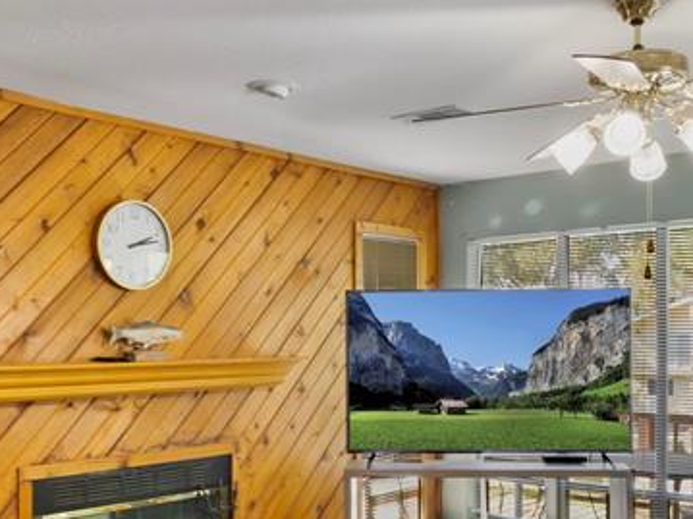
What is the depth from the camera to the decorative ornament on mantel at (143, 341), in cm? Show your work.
Edge pixels: (108, 346), (181, 332)
Actual span across the line of sight ≈ 32.9 cm
Span in pixels = √((181 − 108)² + (346 − 332)²) = 74 px
Focal length ≈ 950 px
Depth = focal length × actual span ÷ span in pixels = 950 × 32.9 ÷ 74 = 422.4 cm
